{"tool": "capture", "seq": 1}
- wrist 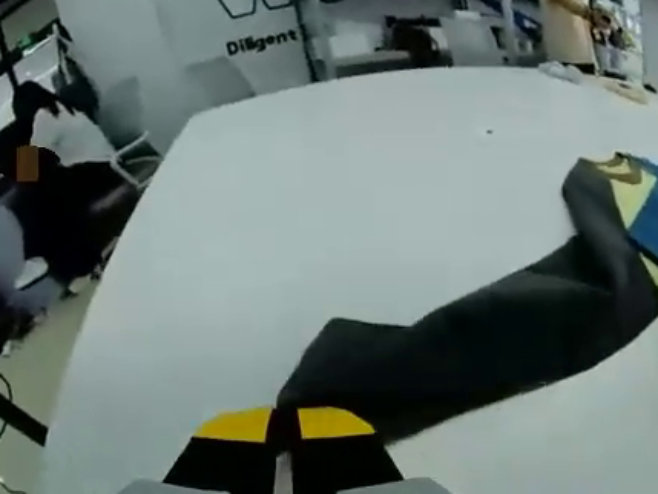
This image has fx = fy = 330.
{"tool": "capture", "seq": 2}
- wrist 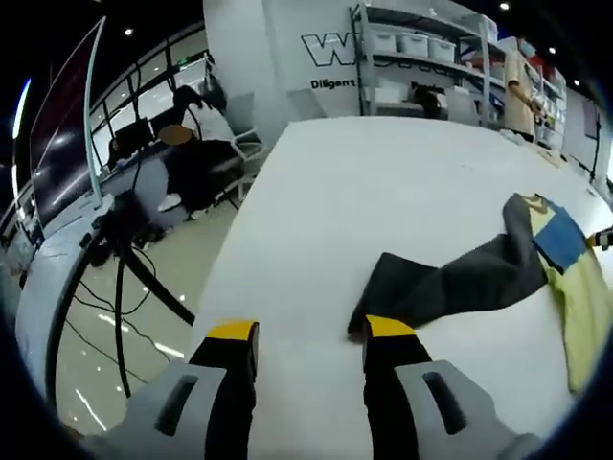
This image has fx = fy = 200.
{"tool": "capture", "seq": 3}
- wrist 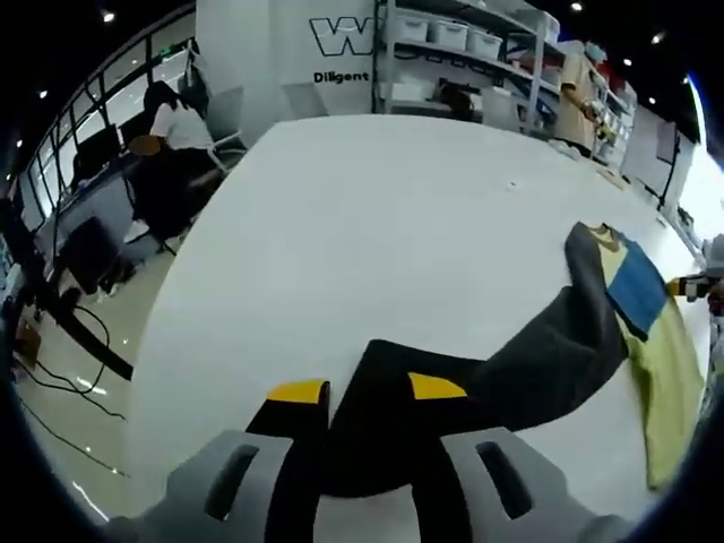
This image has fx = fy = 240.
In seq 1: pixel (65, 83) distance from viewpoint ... 56 inches
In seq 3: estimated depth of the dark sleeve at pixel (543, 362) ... 5 inches
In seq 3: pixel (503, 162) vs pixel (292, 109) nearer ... pixel (503, 162)
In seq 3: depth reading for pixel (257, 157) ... 16 inches
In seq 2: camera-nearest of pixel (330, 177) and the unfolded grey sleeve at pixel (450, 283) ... the unfolded grey sleeve at pixel (450, 283)
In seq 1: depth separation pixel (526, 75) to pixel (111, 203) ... 22 inches
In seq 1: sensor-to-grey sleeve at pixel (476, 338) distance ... 6 inches
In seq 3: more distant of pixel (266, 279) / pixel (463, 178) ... pixel (463, 178)
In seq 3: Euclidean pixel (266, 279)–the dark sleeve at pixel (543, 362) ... 9 inches
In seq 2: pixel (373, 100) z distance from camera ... 61 inches
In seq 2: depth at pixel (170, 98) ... 84 inches
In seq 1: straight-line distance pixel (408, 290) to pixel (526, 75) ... 39 inches
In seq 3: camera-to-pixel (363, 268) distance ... 8 inches
